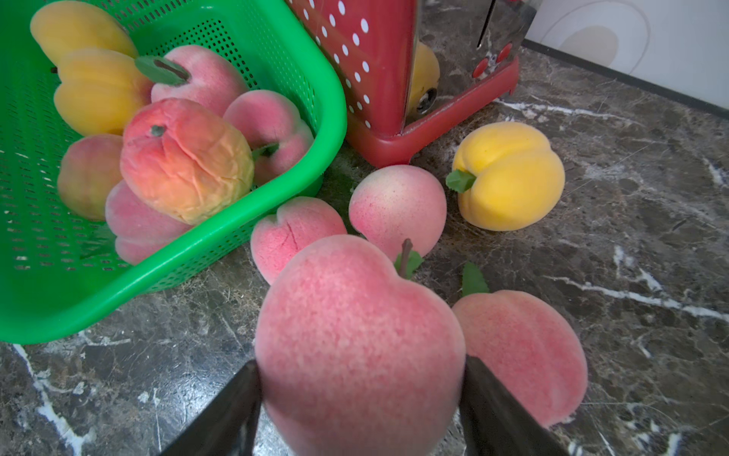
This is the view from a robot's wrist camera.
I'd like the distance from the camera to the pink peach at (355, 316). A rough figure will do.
About 3 inches
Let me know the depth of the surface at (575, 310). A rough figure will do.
About 9 inches
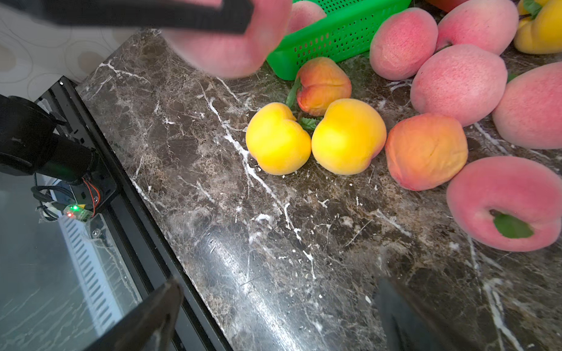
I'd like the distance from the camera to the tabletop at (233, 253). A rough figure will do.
About 11 inches
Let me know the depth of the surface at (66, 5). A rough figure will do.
About 3 inches
